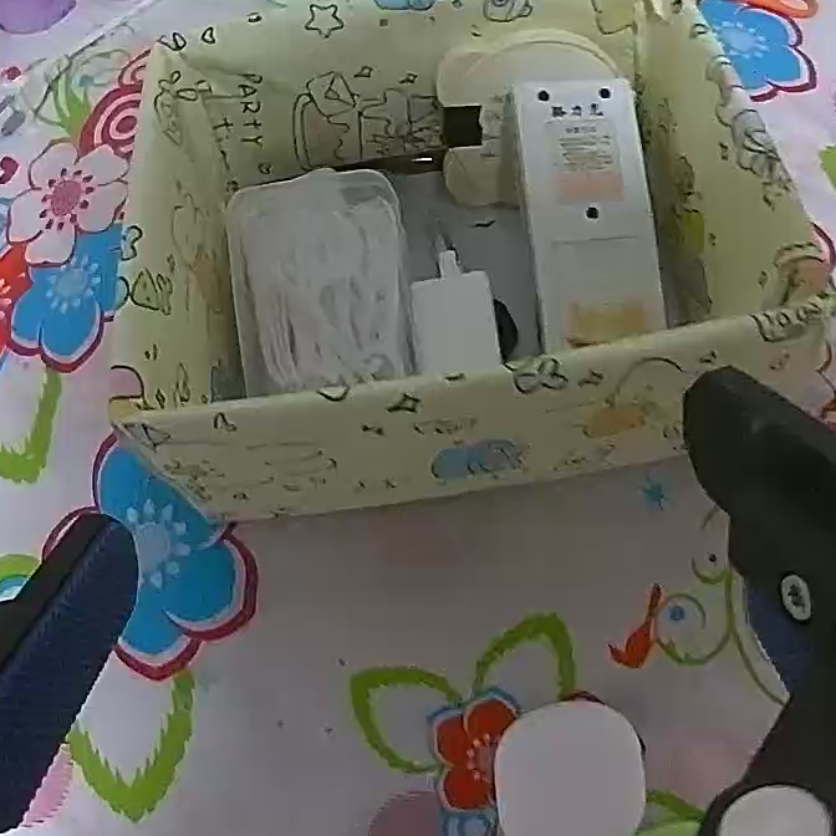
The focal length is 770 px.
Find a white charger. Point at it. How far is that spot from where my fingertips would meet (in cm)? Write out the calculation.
Where the fingertips would meet: pixel (435, 504), depth ≈ 13.1 cm
White charger: pixel (452, 319), depth ≈ 24.5 cm
Forward = object depth - fingertip depth = 24.5 - 13.1 = 11.4 cm
Right of the fingertips ≈ 0.5 cm
Down from the fingertips ≈ -3.1 cm
Straight-line distance = √(forward² + right² + down²) = √(11.4² + 0.5² + (-3.1)²) = 11.8 cm
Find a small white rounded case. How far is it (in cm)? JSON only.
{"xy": [570, 783], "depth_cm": 20.1}
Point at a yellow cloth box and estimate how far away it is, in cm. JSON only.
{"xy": [431, 447], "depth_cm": 20.3}
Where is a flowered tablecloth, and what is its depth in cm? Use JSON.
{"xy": [306, 633], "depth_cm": 24.3}
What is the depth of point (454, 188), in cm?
30.1
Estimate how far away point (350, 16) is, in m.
0.255
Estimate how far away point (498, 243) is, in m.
0.309
